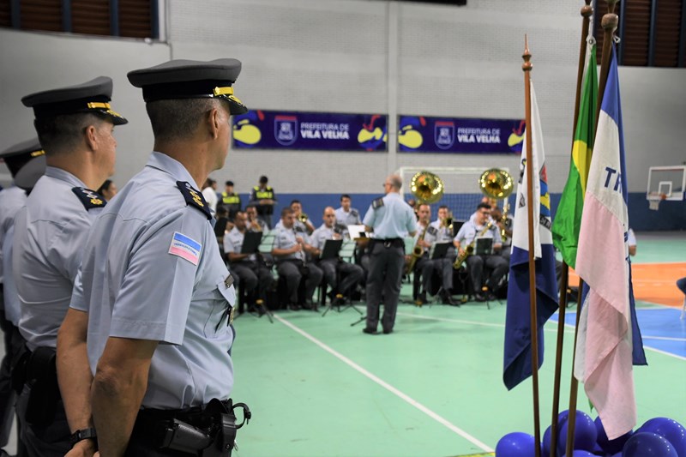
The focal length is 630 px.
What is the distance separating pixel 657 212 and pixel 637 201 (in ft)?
4.61

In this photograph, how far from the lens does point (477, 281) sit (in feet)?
37.7

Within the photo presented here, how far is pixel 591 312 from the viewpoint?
3.10m

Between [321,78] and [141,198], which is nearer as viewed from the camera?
[141,198]

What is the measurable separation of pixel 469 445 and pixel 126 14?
1752cm

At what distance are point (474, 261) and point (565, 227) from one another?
26.8ft

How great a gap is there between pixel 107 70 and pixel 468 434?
625 inches

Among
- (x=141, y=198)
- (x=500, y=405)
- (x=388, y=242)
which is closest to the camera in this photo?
(x=141, y=198)

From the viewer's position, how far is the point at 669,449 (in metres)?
3.25

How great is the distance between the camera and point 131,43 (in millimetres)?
17781

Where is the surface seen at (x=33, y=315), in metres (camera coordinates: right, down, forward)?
(-1.20, 0.34, 2.46)

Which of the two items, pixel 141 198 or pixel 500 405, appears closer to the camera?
pixel 141 198

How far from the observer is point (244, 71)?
752 inches

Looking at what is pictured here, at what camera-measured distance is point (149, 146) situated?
18312 mm

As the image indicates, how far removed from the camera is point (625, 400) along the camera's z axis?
10.1ft

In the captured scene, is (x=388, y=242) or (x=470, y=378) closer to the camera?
(x=470, y=378)

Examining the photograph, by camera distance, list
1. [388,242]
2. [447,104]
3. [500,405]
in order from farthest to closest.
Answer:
[447,104], [388,242], [500,405]

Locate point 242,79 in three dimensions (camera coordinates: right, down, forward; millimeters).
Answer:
(-3026, -4481, 19031)

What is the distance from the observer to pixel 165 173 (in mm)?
1862

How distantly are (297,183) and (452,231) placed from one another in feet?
27.9

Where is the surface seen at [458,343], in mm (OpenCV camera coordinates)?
(1503, 1497, 8258)

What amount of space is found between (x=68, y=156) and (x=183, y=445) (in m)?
1.42

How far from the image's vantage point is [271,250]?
440 inches
